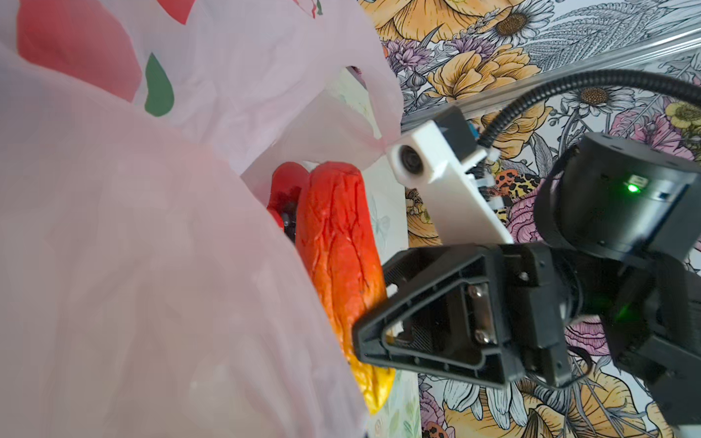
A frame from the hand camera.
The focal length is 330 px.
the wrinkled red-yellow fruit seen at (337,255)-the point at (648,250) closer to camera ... The wrinkled red-yellow fruit seen at (337,255).
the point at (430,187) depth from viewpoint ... 0.213 m.
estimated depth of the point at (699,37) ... 0.668 m.
